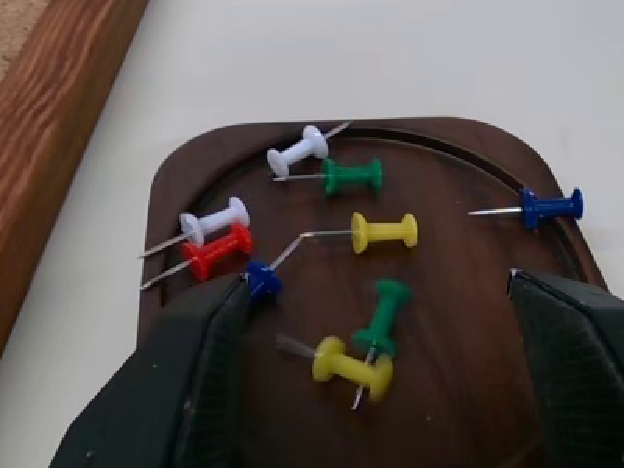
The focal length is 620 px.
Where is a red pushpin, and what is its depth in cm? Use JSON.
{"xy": [198, 256], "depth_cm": 12.8}
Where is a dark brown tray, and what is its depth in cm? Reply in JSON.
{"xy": [445, 454], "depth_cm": 10.6}
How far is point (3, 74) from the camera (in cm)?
15.8
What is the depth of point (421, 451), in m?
0.106
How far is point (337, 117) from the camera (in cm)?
17.3
